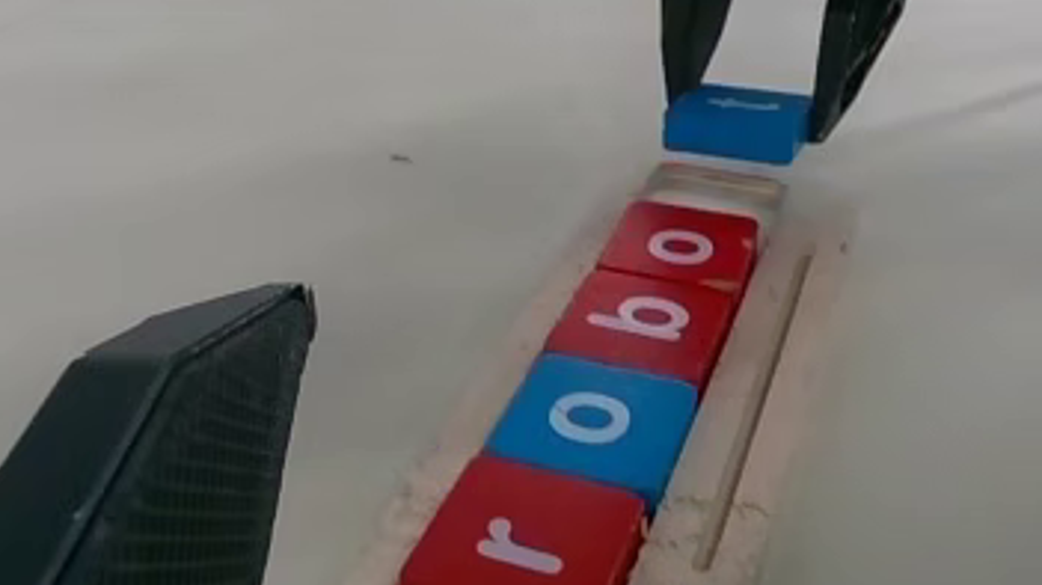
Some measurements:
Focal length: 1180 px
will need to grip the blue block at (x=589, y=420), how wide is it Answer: 30 millimeters
